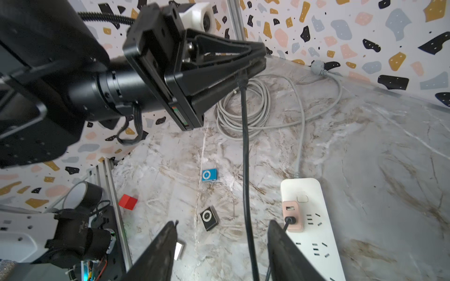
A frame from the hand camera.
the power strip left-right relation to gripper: right
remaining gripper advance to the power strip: 10 centimetres
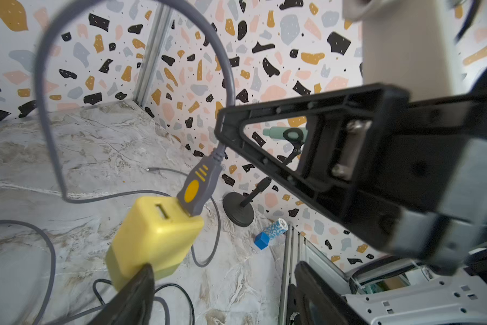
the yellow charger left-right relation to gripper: left
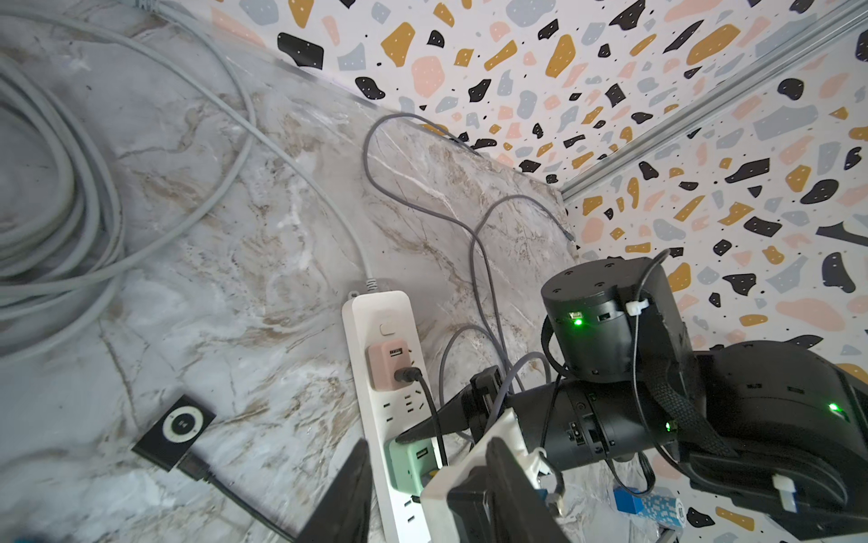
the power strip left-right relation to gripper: left
